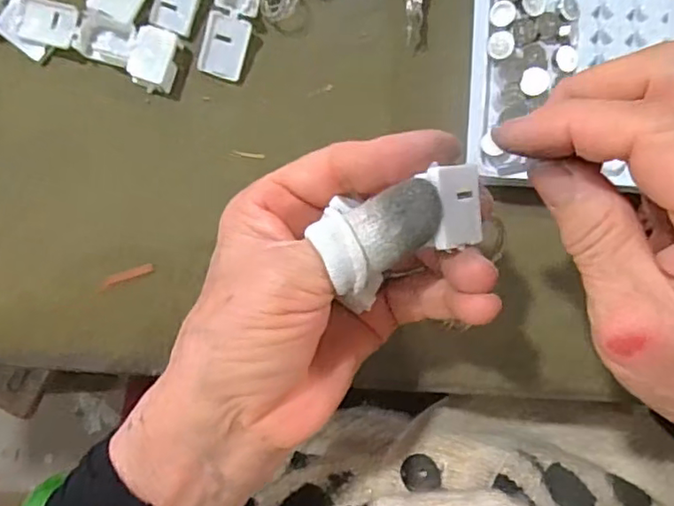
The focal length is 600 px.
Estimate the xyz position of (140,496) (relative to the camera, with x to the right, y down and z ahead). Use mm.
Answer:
(-69, 86, 210)

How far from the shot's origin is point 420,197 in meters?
0.188

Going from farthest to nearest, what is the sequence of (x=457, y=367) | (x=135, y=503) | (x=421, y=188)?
(x=457, y=367), (x=135, y=503), (x=421, y=188)

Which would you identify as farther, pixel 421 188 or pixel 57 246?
pixel 57 246

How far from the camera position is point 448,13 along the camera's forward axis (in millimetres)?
292

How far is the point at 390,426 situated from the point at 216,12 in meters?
0.222

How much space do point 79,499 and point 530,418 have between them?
0.820ft

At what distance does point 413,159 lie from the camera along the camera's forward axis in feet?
0.659

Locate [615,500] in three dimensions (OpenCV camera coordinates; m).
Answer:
(0.143, 0.127, 0.297)

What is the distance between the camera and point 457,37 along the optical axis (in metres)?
0.290

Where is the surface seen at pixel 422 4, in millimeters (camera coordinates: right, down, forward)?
(41, -118, 289)

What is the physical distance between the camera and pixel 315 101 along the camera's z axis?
0.290 metres

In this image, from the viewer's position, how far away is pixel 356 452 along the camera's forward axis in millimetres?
303

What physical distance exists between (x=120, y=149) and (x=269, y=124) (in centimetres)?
7.2

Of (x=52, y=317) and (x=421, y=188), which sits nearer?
(x=421, y=188)

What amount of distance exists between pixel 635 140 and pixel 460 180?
5.7 centimetres

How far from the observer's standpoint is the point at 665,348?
16.3 centimetres

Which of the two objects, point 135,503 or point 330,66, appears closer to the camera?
point 135,503

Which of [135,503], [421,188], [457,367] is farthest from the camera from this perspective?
[457,367]

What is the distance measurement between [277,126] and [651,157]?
0.585 feet

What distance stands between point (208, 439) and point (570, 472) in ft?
0.645

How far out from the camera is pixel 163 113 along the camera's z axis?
292 millimetres

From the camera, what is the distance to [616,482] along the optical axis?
303mm
